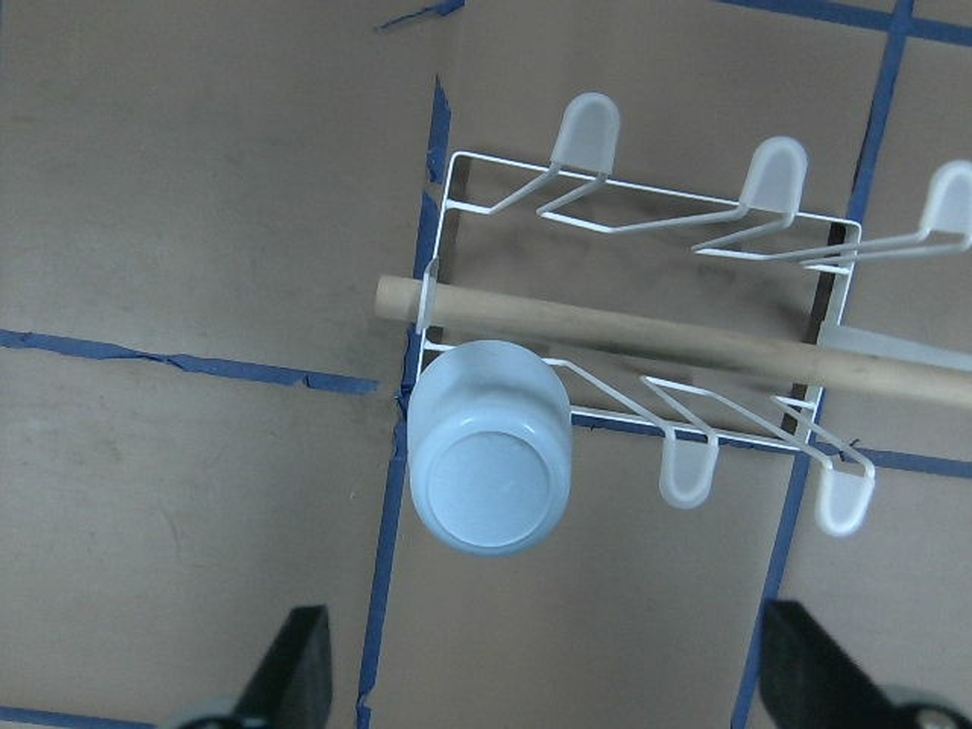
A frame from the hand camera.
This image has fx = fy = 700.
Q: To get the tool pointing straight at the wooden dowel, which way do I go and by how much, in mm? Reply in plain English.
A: To line the gripper up with the wooden dowel, it should move 10 mm left and 68 mm up.
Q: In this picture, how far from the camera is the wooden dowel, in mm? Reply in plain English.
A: In camera coordinates, the wooden dowel has a depth of 219 mm.
